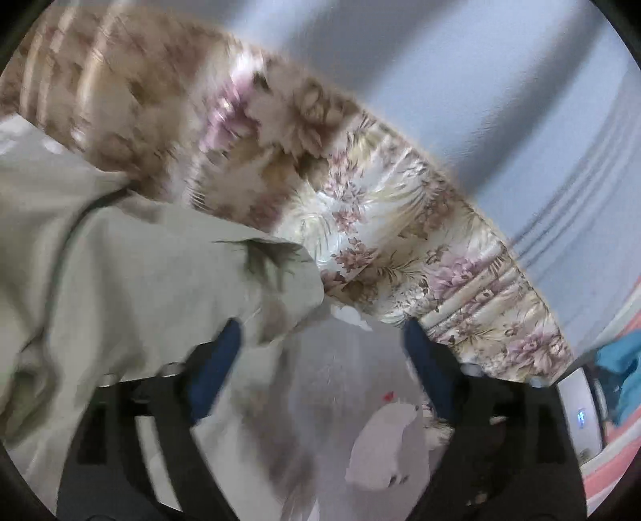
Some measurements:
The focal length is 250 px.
### Where along the depth axis is pixel column 329, row 312, counting from the camera? Tell me briefly.
Looks like 13.4 inches.

### For this image, is pixel column 160, row 144 less than 8.4 inches away from the camera? (yes/no)
No.

### Which one is deeper in the image, pixel column 434, row 99 or pixel column 529, row 261? Tell me briefly.
I'd go with pixel column 529, row 261.

### How far are pixel column 291, row 363 and pixel column 160, row 144 from each other? Tell me briefly.
Looks like 16.4 inches.

### How far is pixel column 291, row 363 from where the picture was taken? Tell me briefly.
Roughly 9.8 inches from the viewpoint.

### Say whether pixel column 460, row 160 is located less than 20 inches from the camera that shot this. (yes/no)
Yes.

### what's the real distance pixel column 434, row 99 to pixel column 529, row 261
Tell me briefly.
Best guess: 13.7 inches.

### If I'm looking through this camera, how far away is pixel column 213, row 208? Tell me briefly.
14.0 inches.

